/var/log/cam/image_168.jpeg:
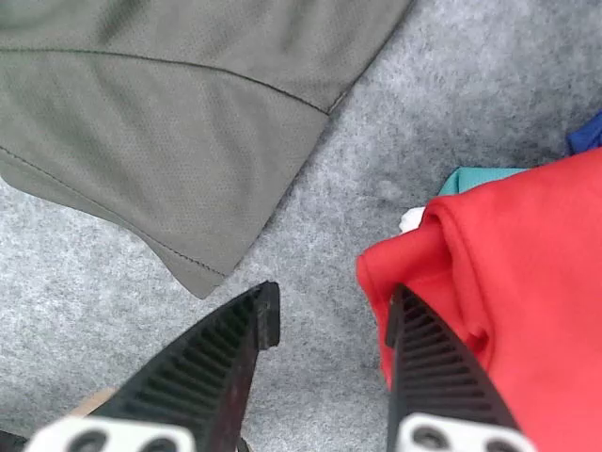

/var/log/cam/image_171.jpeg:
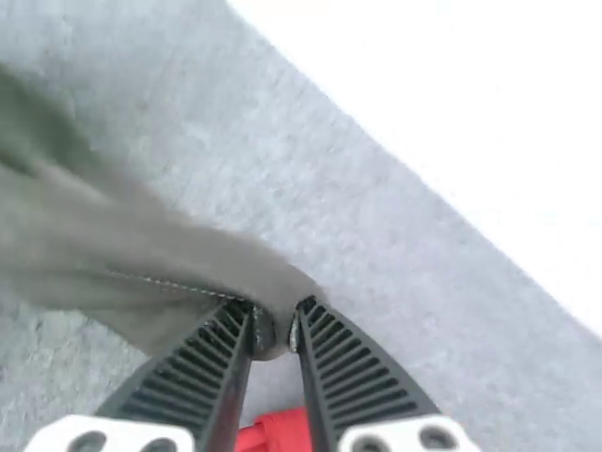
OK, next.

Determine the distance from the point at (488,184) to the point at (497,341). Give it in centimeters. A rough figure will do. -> 18
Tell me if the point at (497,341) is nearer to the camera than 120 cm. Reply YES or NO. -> YES.
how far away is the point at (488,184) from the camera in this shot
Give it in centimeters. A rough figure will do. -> 49
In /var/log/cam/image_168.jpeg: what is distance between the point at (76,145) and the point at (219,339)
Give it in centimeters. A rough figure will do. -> 12
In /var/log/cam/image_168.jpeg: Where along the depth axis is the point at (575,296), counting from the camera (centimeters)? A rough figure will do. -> 11
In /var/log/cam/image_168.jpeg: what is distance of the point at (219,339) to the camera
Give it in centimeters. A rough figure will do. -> 10
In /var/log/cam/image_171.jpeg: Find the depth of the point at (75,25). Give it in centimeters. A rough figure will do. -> 37
